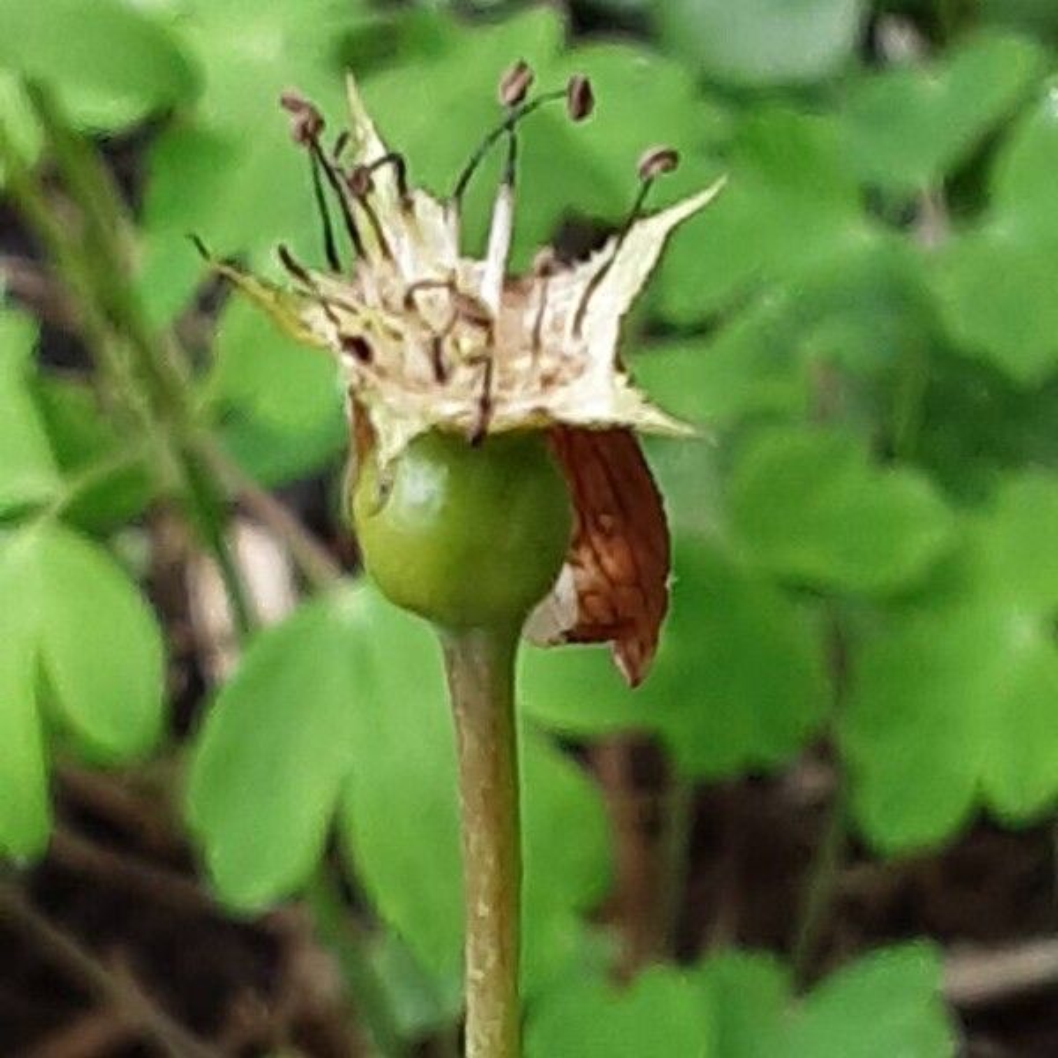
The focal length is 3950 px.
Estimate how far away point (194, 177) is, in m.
0.172
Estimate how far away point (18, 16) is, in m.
0.154
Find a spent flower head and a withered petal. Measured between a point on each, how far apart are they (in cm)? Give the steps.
Spent flower head: pixel (496, 348), depth ≈ 12.2 cm
Withered petal: pixel (609, 551), depth ≈ 12.5 cm
Offset in the image plane ≈ 0.7 cm
Depth offset = 12.5 − 12.2 = 0.3 cm
Total distance = √(offset in the image plane² + depth offset²) = √(0.7² + 0.3²) = 0.8 cm
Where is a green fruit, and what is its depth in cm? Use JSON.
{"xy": [466, 528], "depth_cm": 11.8}
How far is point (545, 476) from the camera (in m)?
0.118
